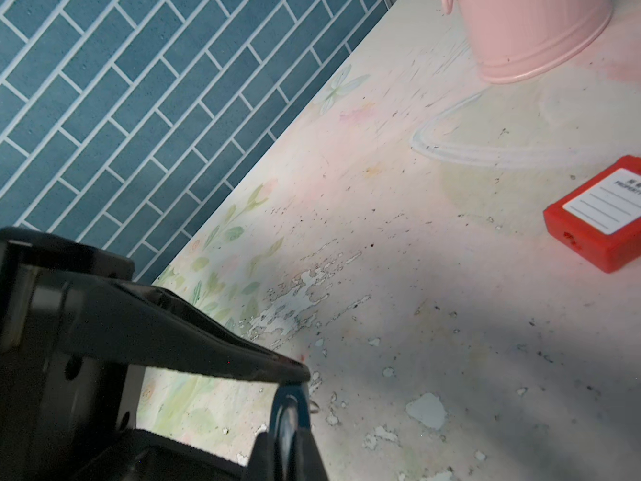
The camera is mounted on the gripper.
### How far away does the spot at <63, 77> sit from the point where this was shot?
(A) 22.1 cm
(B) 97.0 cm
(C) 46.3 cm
C

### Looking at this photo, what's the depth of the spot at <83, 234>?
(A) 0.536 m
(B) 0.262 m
A

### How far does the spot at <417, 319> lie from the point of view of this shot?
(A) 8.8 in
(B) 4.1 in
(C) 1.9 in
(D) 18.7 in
A

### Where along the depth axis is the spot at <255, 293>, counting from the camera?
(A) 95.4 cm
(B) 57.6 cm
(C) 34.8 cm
C

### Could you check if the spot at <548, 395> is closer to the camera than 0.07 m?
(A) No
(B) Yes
A

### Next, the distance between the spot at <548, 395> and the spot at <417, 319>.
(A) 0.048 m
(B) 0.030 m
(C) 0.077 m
C

